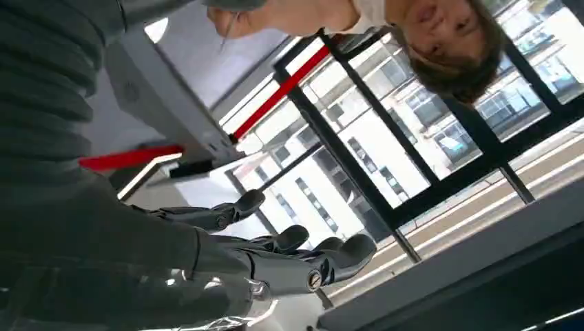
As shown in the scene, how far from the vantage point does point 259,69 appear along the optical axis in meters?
3.649

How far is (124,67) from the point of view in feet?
4.299

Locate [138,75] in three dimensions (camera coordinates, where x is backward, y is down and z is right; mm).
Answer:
(-1295, -403, -676)

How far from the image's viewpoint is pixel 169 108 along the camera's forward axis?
128.3 centimetres

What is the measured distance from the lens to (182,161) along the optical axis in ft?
4.303

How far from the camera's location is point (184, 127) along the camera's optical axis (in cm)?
127.3

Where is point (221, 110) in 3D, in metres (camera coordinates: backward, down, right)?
(-3.854, -0.737, -0.921)

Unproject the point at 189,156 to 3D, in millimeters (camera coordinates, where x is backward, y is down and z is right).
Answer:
(-1291, -50, -446)

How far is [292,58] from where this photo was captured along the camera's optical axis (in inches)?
146.71

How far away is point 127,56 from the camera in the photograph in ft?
4.246

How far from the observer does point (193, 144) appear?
4.186 ft

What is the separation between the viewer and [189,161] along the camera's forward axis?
4.266 feet
